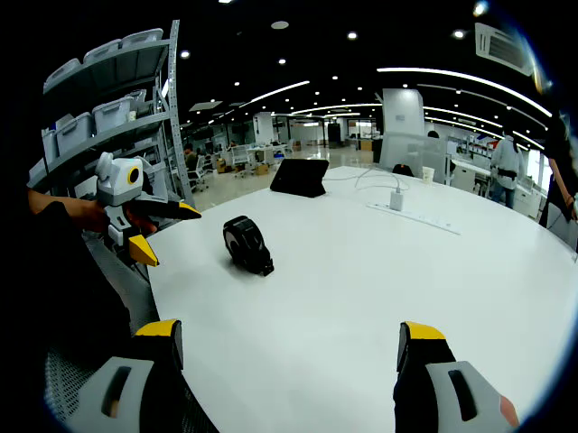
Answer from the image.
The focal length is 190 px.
please estimate depth for the spot at pixel 394,179
In centimetres, please. Number only. -> 81.2
Estimate how far from the lens the spot at pixel 357,125 is. In centimetres, please. Number only. -> 468.9
Which of the spot at pixel 220,156 and the spot at pixel 416,277 is the camera farther from? -> spot at pixel 220,156
If you measured from the camera, would the spot at pixel 219,182 or the spot at pixel 391,157 be closer? -> spot at pixel 391,157
What's the length of the vector from the spot at pixel 416,277 to the spot at pixel 220,156? In centimetres, please. Number only. -> 556.8
What's the distance to the spot at pixel 288,258 from the camera position? In centimetres, please. Number only. -> 34.8
How far apart are the spot at pixel 394,179 and the spot at pixel 219,182 in real space, point to point? In centimetres, please. Number only. -> 409.0
What's the spatial distance between the spot at pixel 391,157 and the spot at pixel 288,258? In centimetres, please. Number only. -> 110.0
